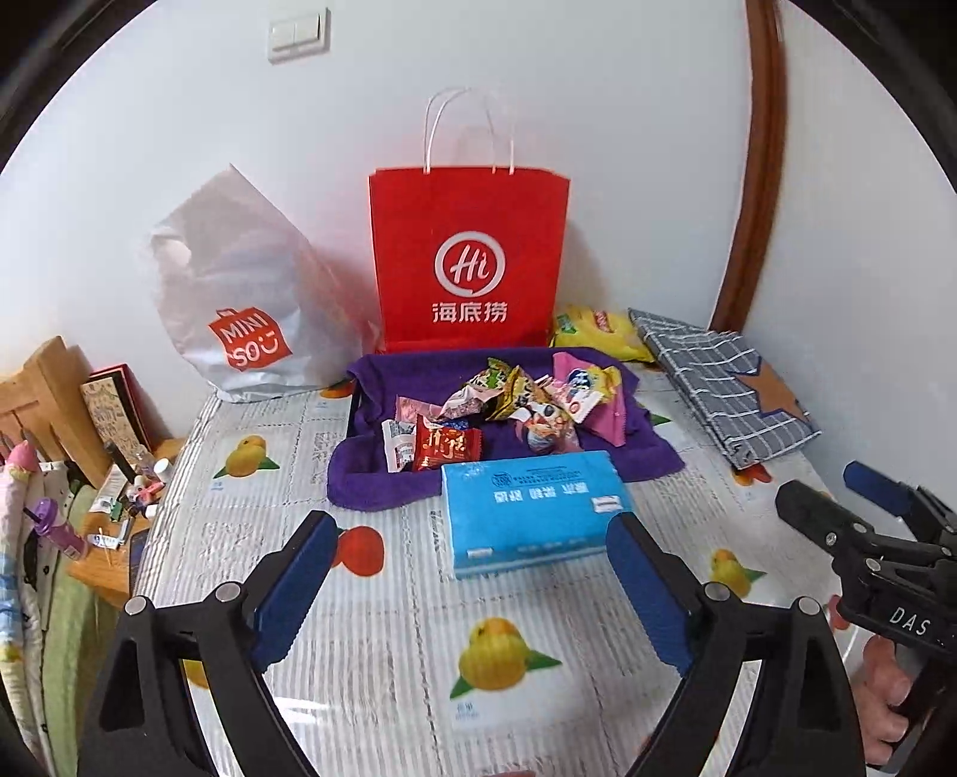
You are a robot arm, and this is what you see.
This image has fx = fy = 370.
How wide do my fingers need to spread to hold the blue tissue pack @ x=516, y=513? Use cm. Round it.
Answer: Around 9 cm.
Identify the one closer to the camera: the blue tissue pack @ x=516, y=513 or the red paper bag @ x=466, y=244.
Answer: The blue tissue pack.
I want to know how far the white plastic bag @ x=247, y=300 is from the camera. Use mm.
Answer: Around 337 mm.
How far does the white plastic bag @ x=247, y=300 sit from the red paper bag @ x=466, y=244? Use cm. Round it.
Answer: Around 26 cm.
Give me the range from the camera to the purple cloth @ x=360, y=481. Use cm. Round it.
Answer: Around 32 cm.
